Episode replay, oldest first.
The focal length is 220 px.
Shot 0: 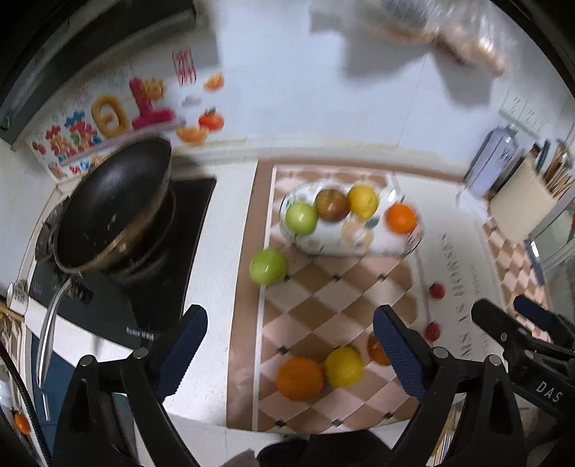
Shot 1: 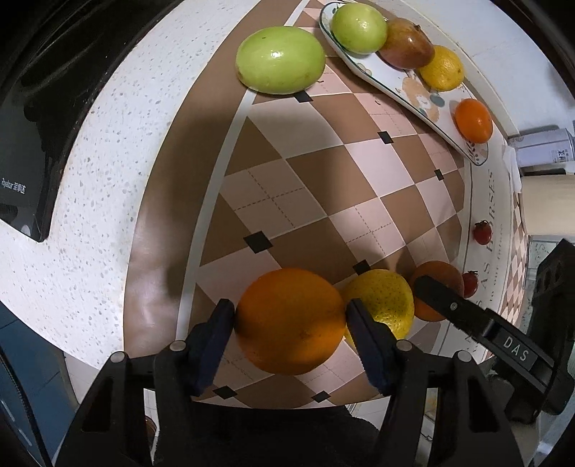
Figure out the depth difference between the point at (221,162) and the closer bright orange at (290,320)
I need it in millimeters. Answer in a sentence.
My estimate is 34 mm.
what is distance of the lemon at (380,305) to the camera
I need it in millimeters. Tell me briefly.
About 120 mm from the camera.
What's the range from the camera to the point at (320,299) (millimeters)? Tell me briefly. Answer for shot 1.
Approximately 108 mm.
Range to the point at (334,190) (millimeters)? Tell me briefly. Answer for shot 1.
Somewhere near 157 mm.
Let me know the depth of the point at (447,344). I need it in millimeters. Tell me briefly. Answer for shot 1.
About 213 mm from the camera.
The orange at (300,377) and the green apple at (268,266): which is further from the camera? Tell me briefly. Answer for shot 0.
The green apple, I'd say.
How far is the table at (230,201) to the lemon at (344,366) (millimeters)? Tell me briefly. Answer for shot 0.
Just about 375 mm.
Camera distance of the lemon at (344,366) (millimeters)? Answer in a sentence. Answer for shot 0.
Its depth is about 248 mm.
